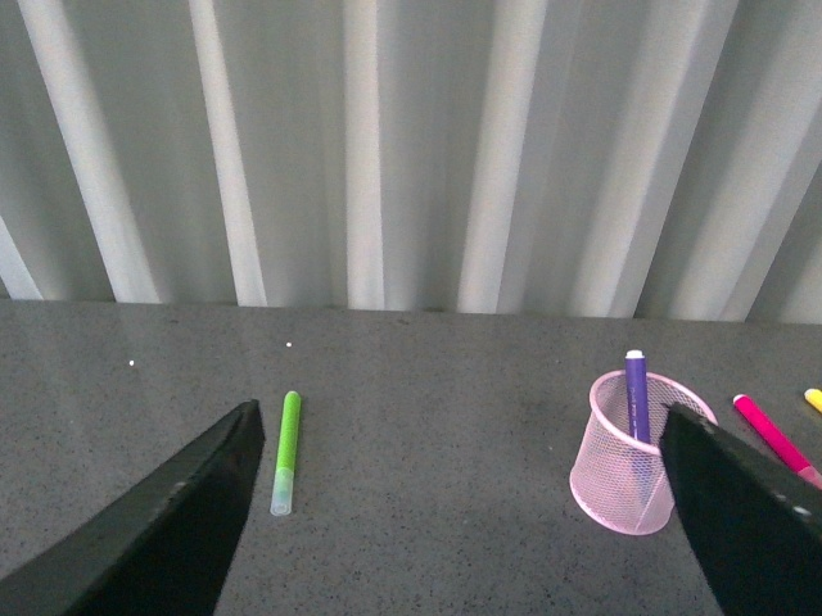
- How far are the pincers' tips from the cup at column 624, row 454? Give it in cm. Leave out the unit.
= 30.4
